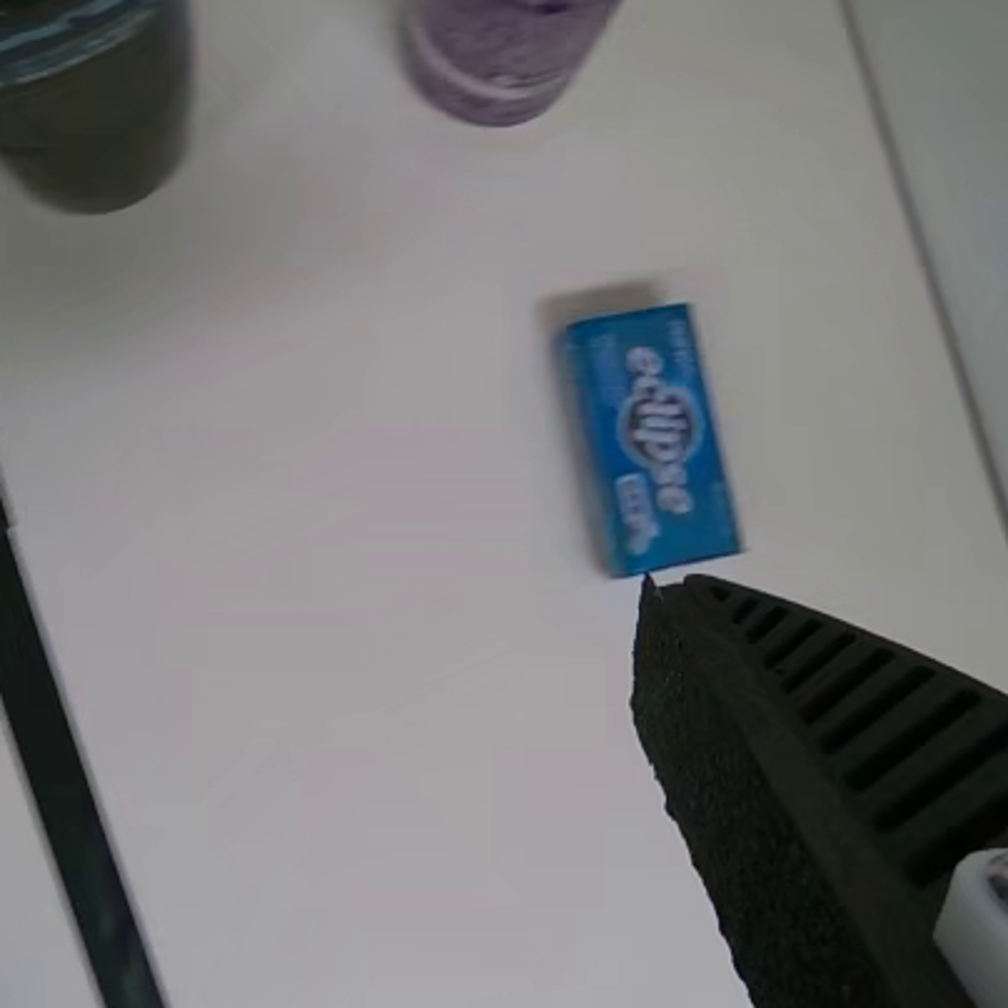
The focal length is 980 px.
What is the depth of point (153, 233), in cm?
29.8
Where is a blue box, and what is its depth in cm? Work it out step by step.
Location: (634, 378)
Edges: (586, 453), (715, 424)
Size in pixels = √((715 - 586)² + (453 - 424)²) = 132 px
True size ≈ 3.9 cm
Depth = focal length · true size / size in pixels = 980 · 3.9 / 132 = 29.0 cm
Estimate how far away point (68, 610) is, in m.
0.291
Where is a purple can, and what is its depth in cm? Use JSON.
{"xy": [502, 21], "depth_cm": 24.9}
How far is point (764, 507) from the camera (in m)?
0.313
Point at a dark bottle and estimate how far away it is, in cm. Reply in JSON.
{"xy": [53, 48], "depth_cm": 19.4}
